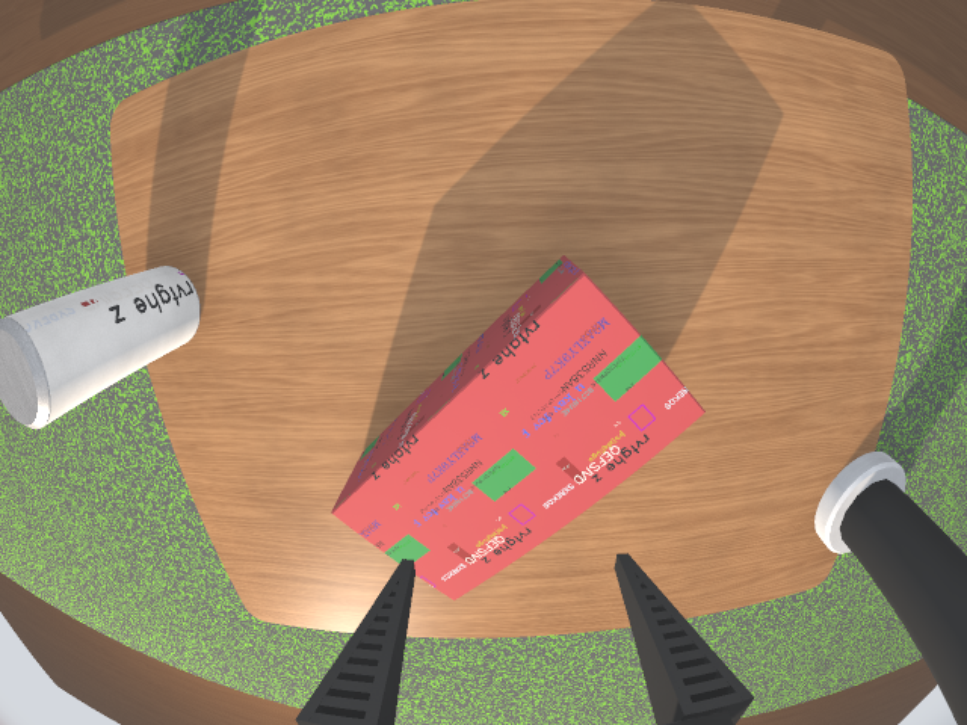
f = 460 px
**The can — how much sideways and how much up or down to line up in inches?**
7.6 left; 3.0 up

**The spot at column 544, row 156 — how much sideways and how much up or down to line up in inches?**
0.8 right; 5.9 up

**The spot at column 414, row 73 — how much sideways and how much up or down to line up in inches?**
1.9 left; 7.7 up

